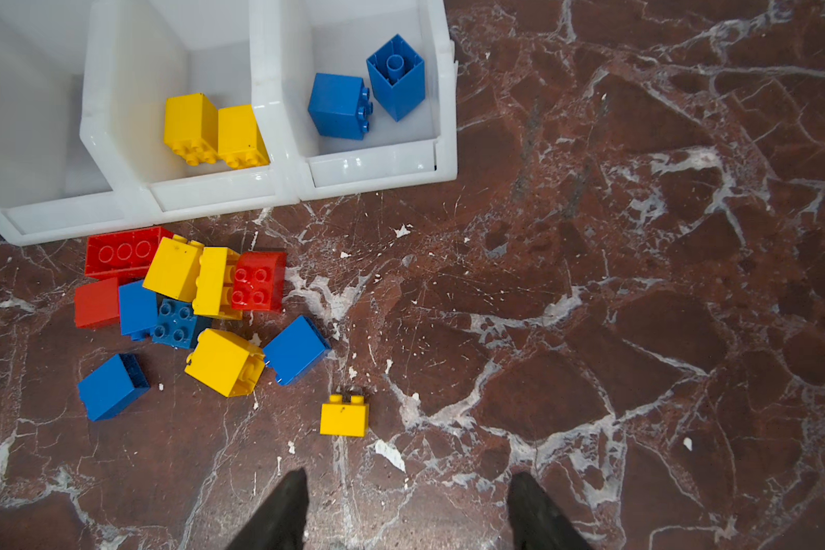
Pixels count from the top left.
If this photo were turned upside down, which would then appear lower in it: the blue lego at (341, 107) or the small yellow lego at (226, 363)?
(A) the small yellow lego
(B) the blue lego
B
In image coordinates where y increases downward, which object has the smaller y value: the blue lego at (341, 107) or the blue brick at (299, 345)?
(A) the blue brick
(B) the blue lego
B
